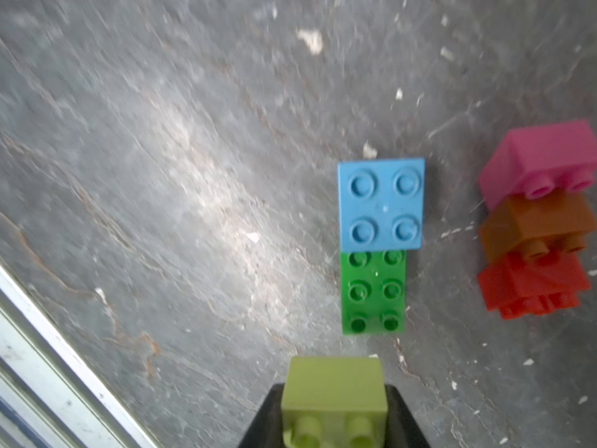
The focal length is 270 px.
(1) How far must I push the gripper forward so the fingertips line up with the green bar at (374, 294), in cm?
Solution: 4.5cm
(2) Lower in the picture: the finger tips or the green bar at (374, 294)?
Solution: the finger tips
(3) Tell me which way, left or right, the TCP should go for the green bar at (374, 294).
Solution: right
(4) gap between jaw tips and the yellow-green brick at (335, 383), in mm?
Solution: 14mm
